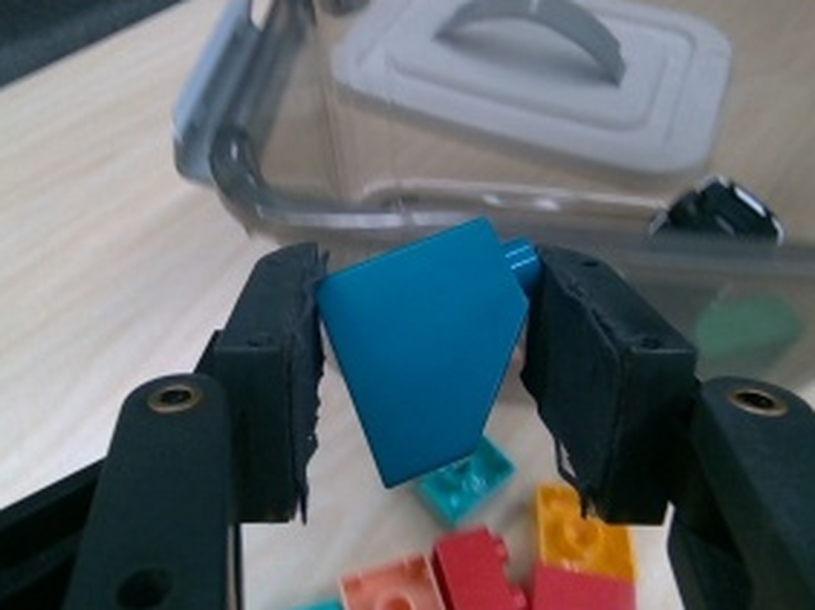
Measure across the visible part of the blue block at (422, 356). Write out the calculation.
True size: about 2.8 cm
Edges: (349, 384), (525, 318)
Apparent size = sqrt((525 - 349)^2 + (384 - 318)^2) = 188 px
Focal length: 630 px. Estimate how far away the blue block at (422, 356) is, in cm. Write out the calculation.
Depth = focal length * true size / apparent size = 630 * 2.8 / 188 = 9.4 cm
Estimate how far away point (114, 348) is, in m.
0.29
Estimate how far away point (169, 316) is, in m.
0.30
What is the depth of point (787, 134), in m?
0.29
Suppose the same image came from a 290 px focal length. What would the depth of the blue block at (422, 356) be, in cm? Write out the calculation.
Depth = focal length * true size / apparent size = 290 * 2.8 / 188 = 4.3 cm
